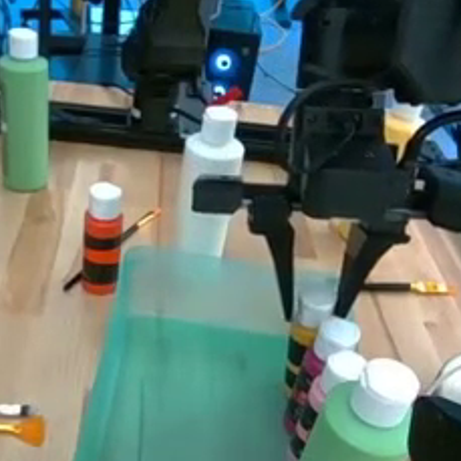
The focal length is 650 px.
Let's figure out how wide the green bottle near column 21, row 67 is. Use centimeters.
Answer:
Around 4.9 cm
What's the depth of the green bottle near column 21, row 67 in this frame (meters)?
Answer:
Around 0.626 m
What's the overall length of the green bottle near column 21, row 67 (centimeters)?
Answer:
Around 16.2 cm
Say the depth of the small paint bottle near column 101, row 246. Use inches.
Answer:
Around 22.1 in
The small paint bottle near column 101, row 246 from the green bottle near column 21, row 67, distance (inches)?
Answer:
Around 8.3 in
